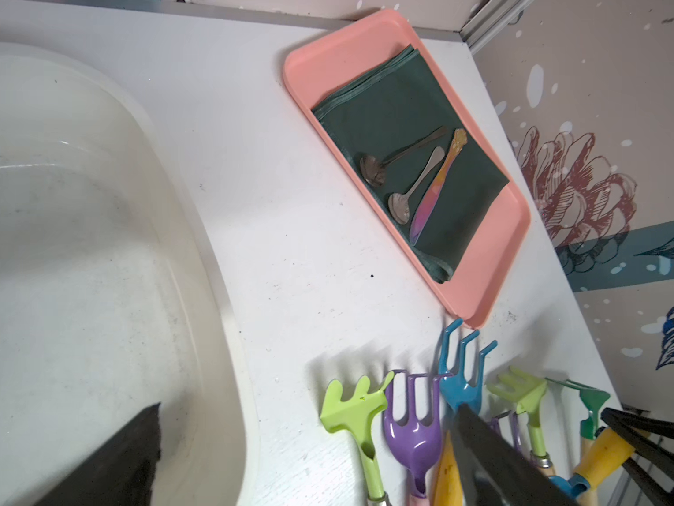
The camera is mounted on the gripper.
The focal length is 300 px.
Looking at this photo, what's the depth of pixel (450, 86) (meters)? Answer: About 0.476 meters.
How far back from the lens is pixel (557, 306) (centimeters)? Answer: About 52.0 centimeters.
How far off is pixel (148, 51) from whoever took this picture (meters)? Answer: About 0.255 meters.
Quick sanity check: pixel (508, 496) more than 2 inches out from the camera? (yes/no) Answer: Yes.
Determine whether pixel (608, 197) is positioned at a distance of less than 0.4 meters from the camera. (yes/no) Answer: No.
